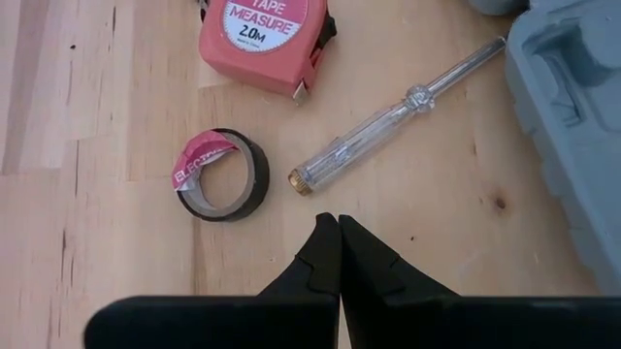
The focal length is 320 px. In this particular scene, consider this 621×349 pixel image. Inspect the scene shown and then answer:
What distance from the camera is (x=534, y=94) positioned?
0.110m

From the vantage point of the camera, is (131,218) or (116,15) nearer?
(131,218)

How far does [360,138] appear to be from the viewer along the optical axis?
13.8cm

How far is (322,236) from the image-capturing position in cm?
8.7

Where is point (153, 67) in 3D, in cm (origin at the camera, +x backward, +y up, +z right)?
(-17.7, 6.3, -9.0)

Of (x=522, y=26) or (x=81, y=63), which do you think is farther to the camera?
(x=81, y=63)

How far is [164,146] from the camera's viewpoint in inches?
6.56

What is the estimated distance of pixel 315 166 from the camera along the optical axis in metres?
0.138

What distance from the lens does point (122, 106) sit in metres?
0.177

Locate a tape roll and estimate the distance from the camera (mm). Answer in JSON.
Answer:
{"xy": [223, 174], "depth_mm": 157}

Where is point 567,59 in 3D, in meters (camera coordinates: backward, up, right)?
(-0.122, 0.046, 0.100)

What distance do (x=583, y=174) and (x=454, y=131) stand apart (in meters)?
0.048

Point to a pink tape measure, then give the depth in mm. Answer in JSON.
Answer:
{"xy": [262, 39], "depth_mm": 142}

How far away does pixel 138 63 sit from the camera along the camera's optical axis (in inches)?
7.08

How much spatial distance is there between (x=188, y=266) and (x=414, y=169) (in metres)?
0.116

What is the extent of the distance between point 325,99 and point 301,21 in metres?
0.036

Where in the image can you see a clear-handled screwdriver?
(393, 115)

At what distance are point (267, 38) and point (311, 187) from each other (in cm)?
7.1

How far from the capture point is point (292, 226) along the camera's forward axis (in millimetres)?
145

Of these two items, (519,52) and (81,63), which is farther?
(81,63)
